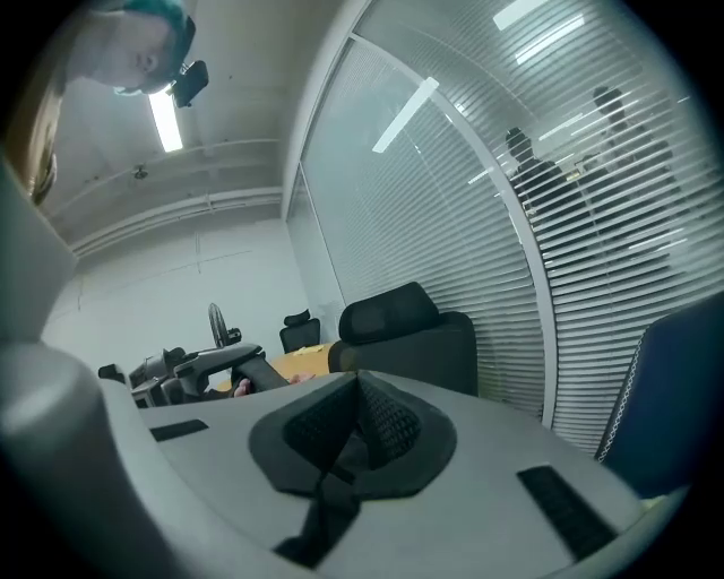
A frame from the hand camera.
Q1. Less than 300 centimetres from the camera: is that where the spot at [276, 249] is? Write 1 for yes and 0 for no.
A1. 1

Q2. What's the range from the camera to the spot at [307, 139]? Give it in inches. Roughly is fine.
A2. Roughly 44 inches from the viewpoint.

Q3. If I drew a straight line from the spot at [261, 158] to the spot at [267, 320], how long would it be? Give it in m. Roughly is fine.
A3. I'd say 2.29 metres.

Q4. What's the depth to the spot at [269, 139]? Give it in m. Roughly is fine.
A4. Maybe 1.47 metres.

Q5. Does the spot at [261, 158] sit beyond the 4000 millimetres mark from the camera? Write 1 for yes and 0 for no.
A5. 0

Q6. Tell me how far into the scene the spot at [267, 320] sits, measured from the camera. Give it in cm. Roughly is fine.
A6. Depth: 206 centimetres.

